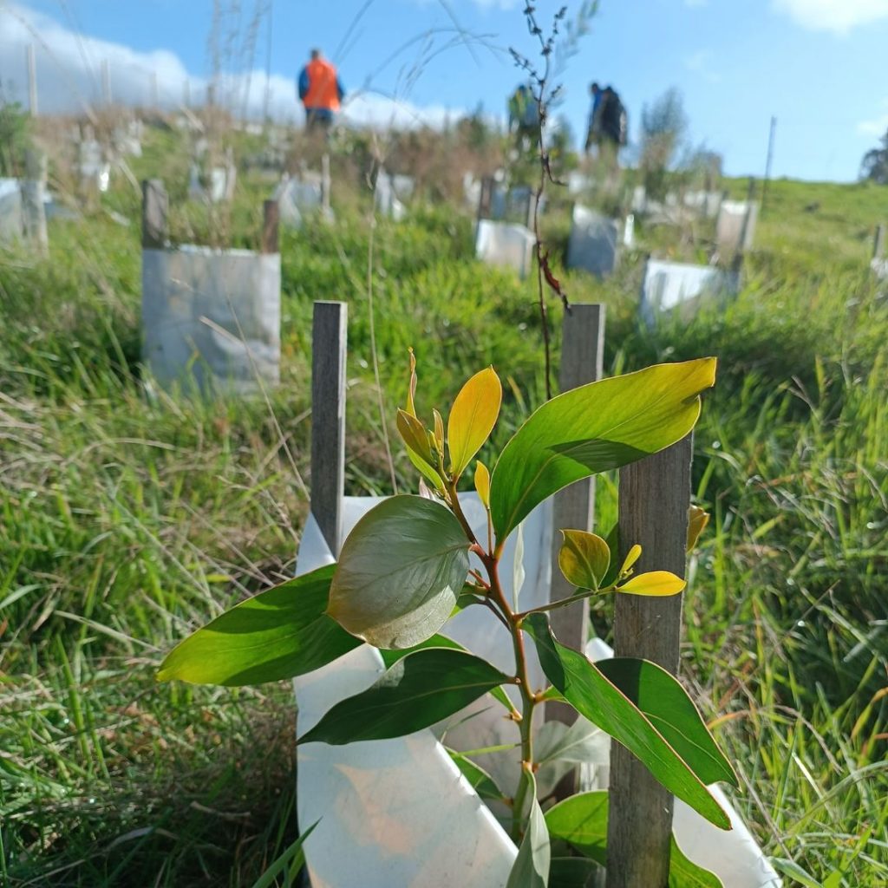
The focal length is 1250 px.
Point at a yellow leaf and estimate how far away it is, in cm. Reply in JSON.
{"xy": [473, 417], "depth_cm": 57.6}
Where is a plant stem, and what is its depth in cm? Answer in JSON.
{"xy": [522, 689], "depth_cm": 64.6}
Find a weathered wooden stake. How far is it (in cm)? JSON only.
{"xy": [577, 492], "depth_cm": 76.9}
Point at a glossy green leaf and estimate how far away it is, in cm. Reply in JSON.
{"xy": [595, 434], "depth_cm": 57.7}
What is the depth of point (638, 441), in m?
0.576
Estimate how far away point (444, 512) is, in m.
0.574
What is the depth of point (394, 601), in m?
0.548
